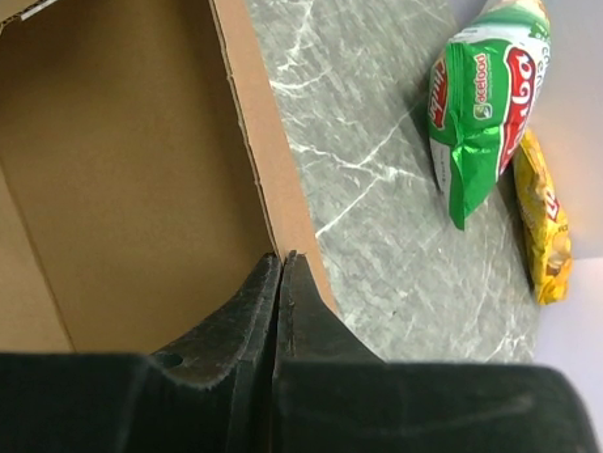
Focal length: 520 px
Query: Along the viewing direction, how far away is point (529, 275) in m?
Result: 0.683 m
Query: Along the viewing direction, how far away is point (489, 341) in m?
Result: 0.561 m
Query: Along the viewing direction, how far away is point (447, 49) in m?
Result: 0.399 m
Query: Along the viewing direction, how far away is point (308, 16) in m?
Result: 0.383 m
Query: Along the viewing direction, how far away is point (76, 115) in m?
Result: 0.179 m
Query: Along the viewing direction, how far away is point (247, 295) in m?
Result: 0.109 m
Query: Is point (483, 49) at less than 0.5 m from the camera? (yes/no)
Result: yes
